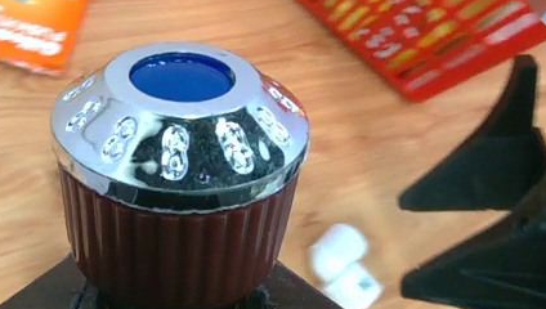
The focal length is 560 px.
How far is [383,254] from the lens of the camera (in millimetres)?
500

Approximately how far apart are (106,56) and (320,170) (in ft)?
0.69

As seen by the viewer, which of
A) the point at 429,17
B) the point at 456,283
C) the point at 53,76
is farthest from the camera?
the point at 429,17

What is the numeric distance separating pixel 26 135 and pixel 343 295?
0.27 m

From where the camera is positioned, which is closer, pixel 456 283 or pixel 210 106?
pixel 210 106

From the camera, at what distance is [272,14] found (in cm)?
55.4

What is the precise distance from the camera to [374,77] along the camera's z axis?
0.58 metres

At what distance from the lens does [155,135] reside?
72 mm

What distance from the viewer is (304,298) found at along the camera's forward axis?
0.09 metres

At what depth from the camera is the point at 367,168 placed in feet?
1.74

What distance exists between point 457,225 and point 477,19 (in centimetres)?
19.1

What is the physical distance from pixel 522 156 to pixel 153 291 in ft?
1.07

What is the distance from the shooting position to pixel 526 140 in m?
0.36

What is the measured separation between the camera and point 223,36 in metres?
0.52

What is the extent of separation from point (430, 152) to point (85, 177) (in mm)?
532

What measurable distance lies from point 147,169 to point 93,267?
25 millimetres

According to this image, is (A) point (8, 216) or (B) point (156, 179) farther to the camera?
(A) point (8, 216)

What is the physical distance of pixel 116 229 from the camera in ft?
0.25

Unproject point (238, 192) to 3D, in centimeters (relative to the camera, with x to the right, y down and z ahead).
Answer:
(-0.5, 0.5, 7.4)

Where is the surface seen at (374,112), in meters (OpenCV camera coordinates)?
(0.094, -0.040, 0.561)

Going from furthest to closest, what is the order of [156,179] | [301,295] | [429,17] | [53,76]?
[429,17], [53,76], [301,295], [156,179]

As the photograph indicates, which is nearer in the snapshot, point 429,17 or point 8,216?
point 8,216

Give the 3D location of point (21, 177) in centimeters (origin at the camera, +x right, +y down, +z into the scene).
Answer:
(-18.3, 1.6, 38.1)
